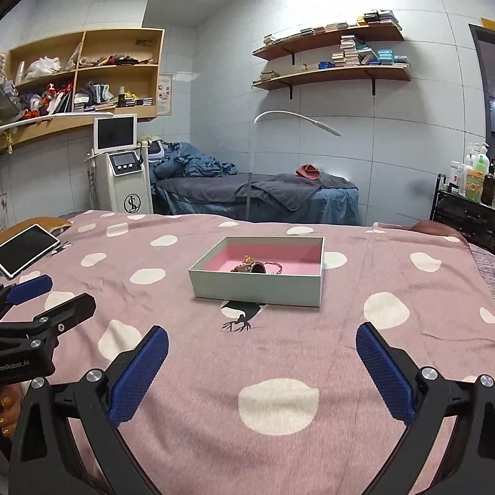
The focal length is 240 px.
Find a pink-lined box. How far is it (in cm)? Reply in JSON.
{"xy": [298, 286], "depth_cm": 31.0}
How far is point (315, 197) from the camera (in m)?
1.022
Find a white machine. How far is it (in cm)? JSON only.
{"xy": [119, 175], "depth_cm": 127.5}
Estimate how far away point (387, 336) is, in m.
0.239
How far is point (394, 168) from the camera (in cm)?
121.0
